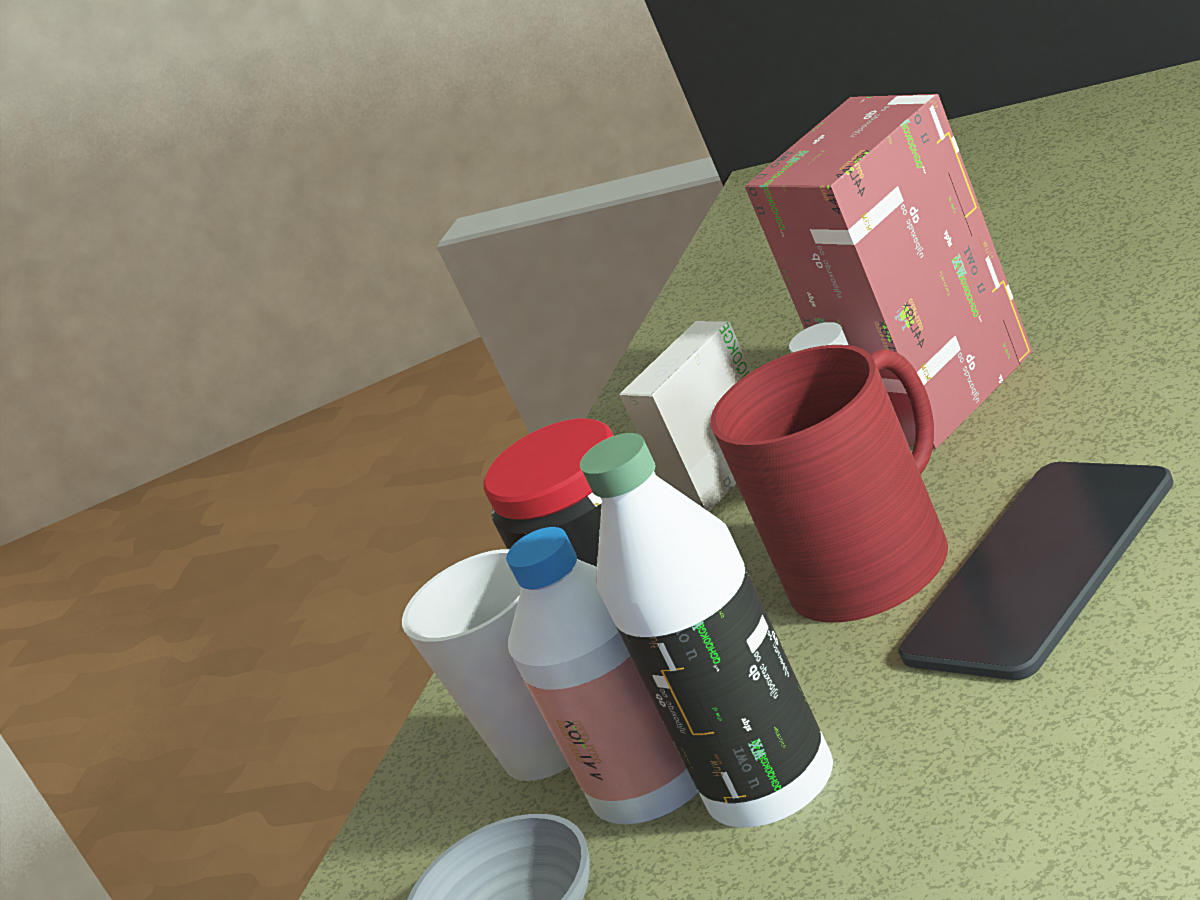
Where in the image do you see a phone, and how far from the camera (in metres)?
[1036, 570], 1.087 metres

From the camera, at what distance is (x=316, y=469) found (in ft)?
11.852

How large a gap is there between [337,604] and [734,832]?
220.8 centimetres

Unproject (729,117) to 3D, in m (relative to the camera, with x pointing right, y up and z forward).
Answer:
(0.097, 0.250, 1.680)

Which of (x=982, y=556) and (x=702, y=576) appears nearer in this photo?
(x=702, y=576)

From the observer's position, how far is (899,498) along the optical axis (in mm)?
1110

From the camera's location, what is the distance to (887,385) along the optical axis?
123.2 centimetres

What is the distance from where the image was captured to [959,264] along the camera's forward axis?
123.5cm

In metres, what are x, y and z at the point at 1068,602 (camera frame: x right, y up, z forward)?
(0.221, -0.072, 1.055)

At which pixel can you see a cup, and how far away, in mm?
(483, 660), 1078 mm

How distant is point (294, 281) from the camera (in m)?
3.722

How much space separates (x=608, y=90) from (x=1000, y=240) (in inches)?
89.31

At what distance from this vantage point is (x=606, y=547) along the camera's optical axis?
973 millimetres

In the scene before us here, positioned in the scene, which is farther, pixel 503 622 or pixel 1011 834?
pixel 503 622

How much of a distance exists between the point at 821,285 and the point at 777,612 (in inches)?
7.28

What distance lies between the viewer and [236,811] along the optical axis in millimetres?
2827

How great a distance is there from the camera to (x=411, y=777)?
3.850ft

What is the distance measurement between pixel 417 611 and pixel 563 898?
192 millimetres

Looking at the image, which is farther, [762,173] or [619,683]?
[762,173]
